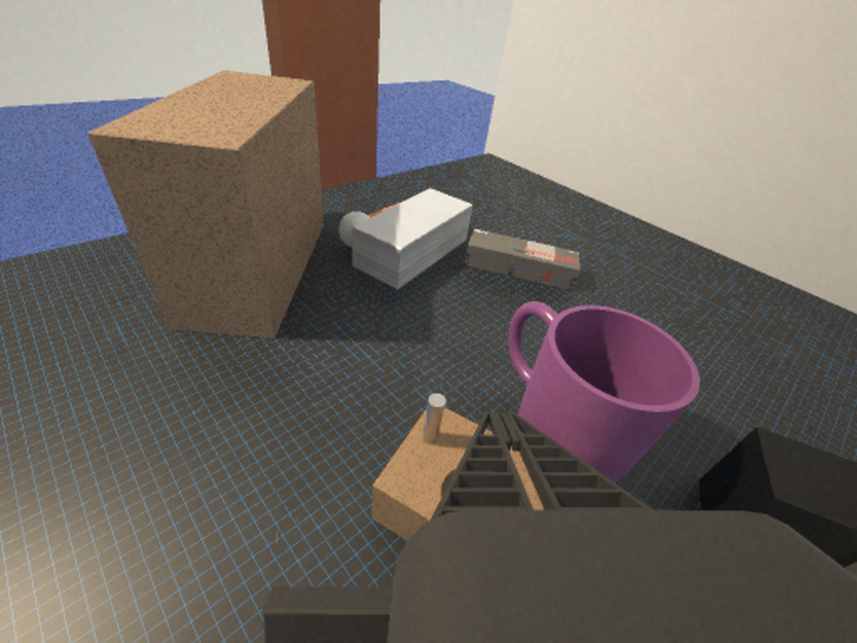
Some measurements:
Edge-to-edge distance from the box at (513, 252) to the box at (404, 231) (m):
0.014
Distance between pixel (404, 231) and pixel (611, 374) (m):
0.230
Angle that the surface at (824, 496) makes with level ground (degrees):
0
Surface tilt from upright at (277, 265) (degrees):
0
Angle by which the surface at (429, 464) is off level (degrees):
0
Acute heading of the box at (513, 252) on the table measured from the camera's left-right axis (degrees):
15
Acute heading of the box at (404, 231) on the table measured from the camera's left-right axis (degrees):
56
